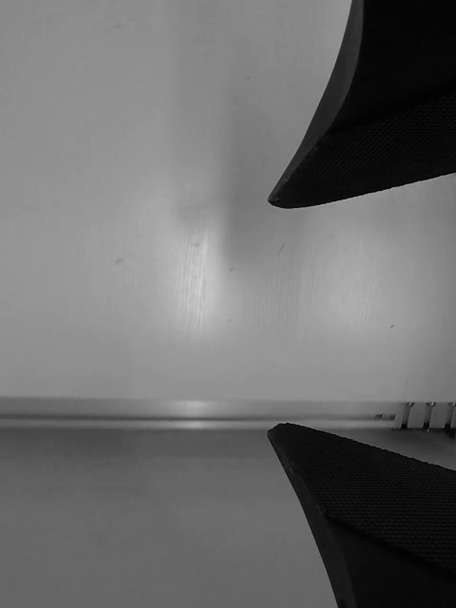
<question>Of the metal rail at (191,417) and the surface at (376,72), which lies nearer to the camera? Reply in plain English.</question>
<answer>I'd say the surface at (376,72).</answer>
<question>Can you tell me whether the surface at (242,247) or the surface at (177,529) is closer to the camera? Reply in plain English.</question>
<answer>The surface at (177,529) is nearer the lens.</answer>
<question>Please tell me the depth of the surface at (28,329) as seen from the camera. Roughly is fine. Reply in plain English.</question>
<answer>39 centimeters, roughly.</answer>
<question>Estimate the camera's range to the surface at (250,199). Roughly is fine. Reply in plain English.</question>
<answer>38 centimeters from the camera.</answer>
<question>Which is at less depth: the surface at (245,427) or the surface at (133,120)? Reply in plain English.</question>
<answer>The surface at (133,120) is in front.</answer>
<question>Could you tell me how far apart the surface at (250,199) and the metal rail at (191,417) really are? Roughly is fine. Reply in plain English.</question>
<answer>Just about 25 centimeters.</answer>
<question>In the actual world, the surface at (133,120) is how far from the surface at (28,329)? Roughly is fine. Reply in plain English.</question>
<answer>Straight line: 24 centimeters.</answer>
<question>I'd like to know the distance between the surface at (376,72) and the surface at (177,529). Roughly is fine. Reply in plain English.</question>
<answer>That's roughly 36 centimeters.</answer>
